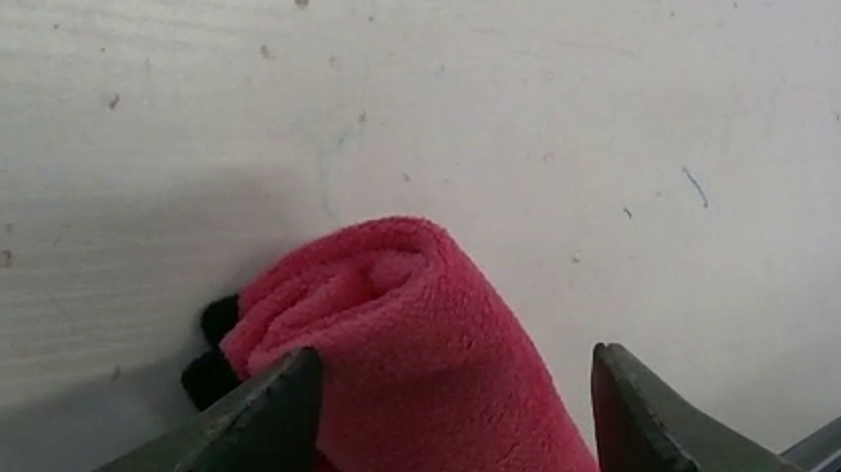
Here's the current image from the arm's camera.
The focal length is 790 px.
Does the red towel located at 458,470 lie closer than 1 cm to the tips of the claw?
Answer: nope
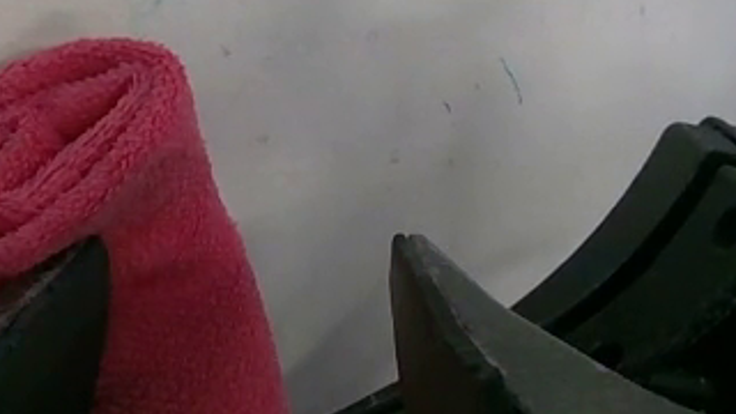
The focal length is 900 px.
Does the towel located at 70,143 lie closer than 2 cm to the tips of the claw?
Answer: nope
